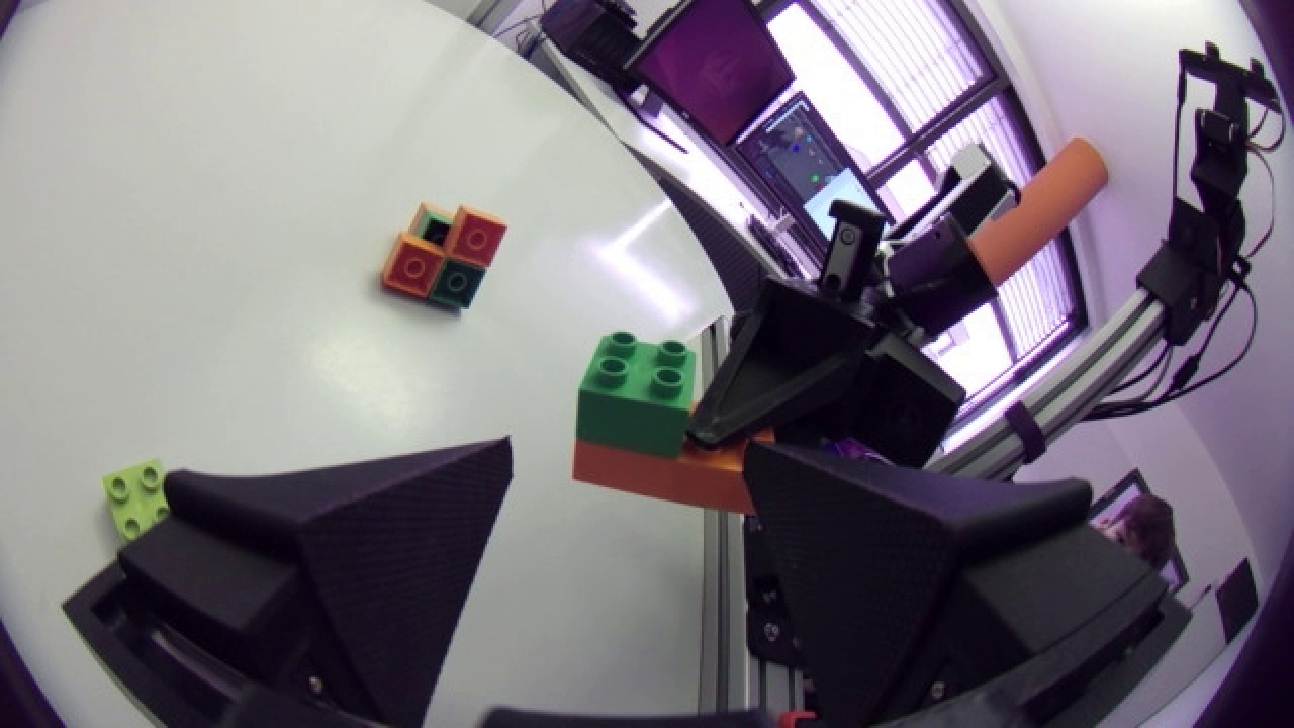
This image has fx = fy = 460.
What does the green brick measure across (centimeters)? Roughly is fine.
3 cm.
